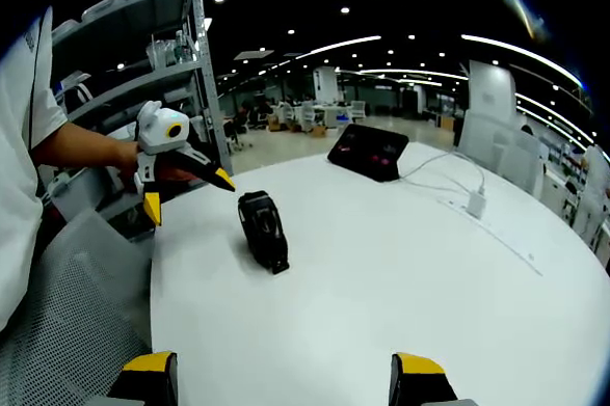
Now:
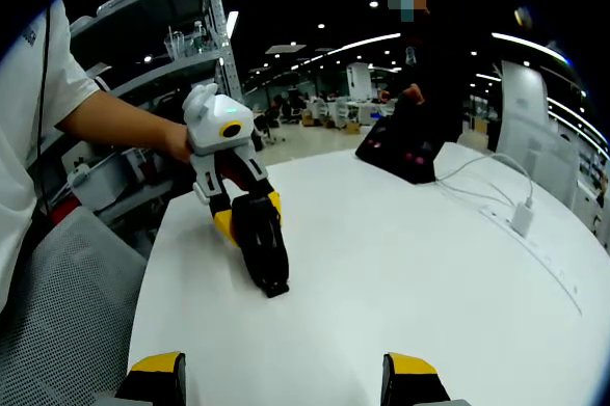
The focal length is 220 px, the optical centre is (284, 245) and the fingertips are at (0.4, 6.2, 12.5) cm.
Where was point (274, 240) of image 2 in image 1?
[277, 228]
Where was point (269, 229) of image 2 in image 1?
[274, 219]
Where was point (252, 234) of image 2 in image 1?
[260, 223]
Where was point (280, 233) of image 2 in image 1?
[280, 223]
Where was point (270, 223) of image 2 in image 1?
[273, 216]
